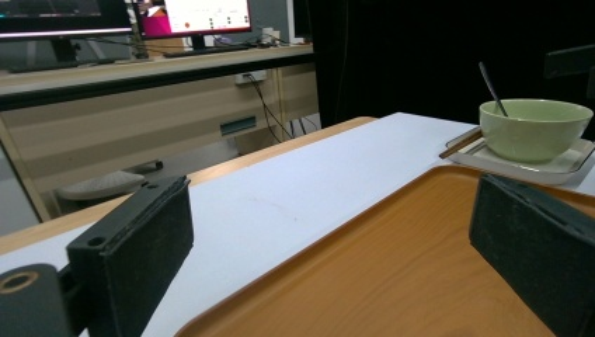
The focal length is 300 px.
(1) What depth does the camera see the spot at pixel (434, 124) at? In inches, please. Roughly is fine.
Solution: 23 inches
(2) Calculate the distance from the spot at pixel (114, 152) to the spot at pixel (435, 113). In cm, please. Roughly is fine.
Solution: 129 centimetres
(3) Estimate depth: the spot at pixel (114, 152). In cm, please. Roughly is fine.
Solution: 126 centimetres
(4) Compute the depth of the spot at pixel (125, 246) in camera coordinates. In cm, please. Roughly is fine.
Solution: 6 centimetres
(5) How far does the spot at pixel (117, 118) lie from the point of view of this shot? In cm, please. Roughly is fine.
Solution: 122 centimetres
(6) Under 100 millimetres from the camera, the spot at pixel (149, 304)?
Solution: yes
